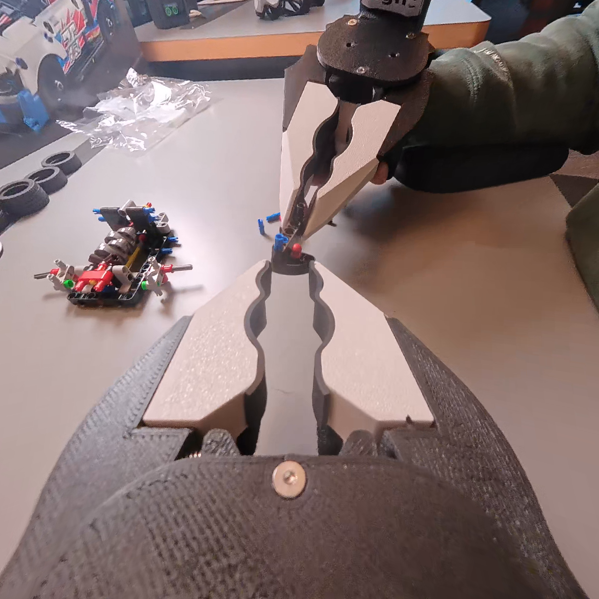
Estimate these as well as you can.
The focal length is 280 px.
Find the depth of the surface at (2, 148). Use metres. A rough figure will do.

Approx. 0.37 metres.

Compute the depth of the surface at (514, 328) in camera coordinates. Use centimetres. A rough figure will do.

Approx. 19 centimetres.

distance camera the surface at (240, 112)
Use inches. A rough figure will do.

Approx. 18 inches.

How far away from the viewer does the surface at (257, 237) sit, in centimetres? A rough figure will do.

Approx. 26 centimetres.

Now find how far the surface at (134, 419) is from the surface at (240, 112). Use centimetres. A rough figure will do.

Approx. 52 centimetres.

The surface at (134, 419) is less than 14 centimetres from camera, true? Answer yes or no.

Yes.

